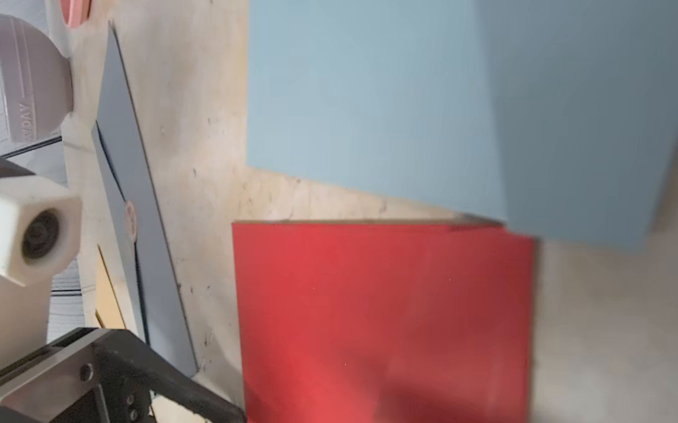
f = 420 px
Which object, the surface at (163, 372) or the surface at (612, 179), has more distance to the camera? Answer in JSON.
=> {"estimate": "surface at (163, 372)"}
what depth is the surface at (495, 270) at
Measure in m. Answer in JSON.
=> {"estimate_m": 0.079}
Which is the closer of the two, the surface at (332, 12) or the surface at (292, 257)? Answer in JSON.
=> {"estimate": "surface at (332, 12)"}
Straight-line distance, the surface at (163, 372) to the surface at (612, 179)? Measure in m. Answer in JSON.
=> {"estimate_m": 0.158}
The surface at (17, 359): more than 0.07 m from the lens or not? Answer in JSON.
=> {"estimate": true}
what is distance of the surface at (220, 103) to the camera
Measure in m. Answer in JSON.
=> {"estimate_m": 0.152}
